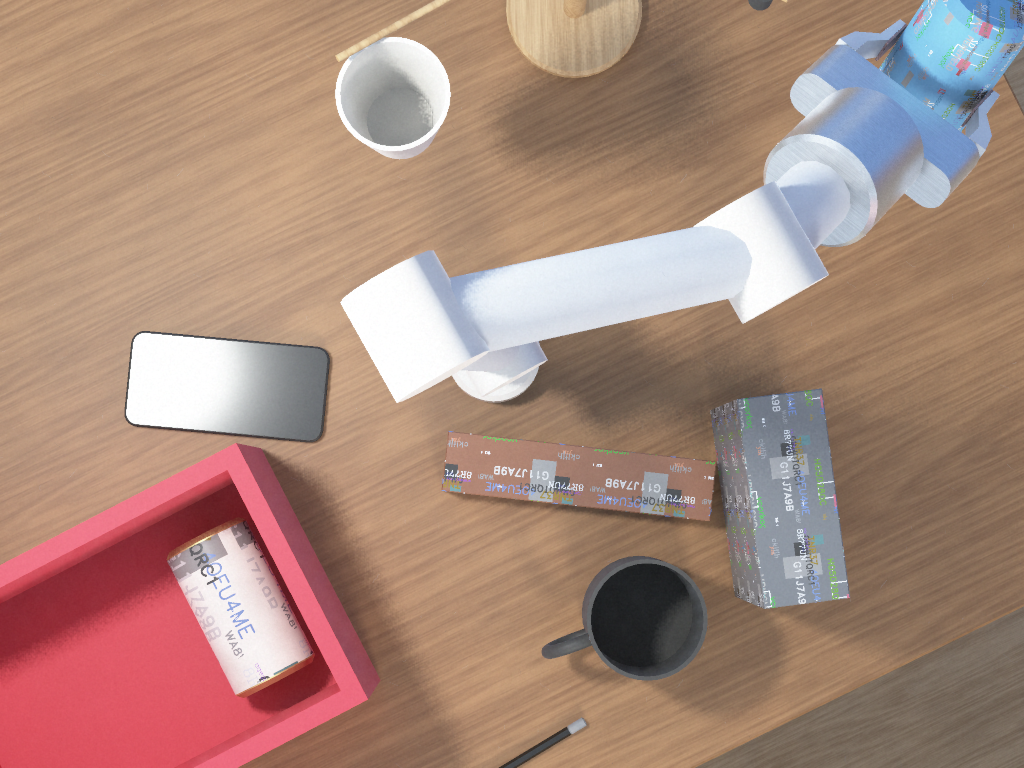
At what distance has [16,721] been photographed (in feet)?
5.778

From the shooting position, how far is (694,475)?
1.735m

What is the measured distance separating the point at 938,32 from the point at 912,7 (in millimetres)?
434

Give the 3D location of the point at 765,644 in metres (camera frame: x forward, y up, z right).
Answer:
(1.770, -0.200, 0.194)

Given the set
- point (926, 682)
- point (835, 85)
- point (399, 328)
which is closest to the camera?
point (399, 328)

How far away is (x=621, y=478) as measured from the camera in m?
1.734

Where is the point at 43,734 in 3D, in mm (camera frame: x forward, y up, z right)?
(1761, -267, -357)

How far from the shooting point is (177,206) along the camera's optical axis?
5.854 ft

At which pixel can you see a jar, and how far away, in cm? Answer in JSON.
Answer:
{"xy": [956, 53], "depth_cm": 137.2}

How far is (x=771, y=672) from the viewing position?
176.9 cm

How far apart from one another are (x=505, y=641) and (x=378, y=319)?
0.662 m

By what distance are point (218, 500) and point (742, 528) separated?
1.339 feet

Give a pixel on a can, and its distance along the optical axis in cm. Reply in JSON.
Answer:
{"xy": [240, 607], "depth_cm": 170.1}

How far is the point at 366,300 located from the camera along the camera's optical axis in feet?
3.778

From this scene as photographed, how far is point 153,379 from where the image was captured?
176.9cm

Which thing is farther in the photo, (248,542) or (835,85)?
(248,542)

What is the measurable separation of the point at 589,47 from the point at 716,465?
33.6 cm

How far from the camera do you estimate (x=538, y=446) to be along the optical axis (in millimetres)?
1735

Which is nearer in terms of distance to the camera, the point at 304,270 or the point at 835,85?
the point at 835,85
